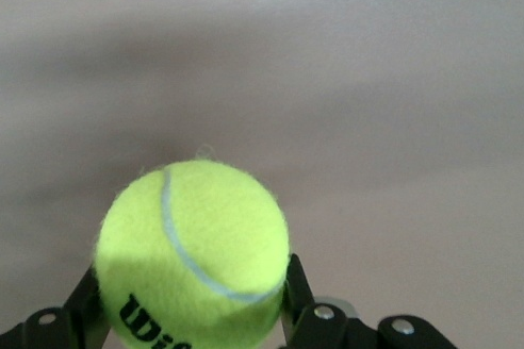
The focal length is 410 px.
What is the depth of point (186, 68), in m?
0.234
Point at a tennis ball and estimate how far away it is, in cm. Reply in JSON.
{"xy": [192, 256], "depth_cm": 12.0}
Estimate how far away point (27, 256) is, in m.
0.271
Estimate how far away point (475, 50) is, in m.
0.230
